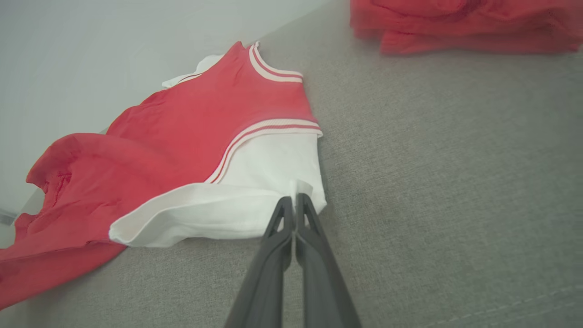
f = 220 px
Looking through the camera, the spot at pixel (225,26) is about 53.7 cm away.
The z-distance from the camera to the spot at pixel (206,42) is 56.1 cm.
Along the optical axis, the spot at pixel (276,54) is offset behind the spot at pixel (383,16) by 12.7 cm.
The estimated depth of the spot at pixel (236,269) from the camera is 16.1 cm.
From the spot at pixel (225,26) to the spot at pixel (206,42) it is 6.4 cm.
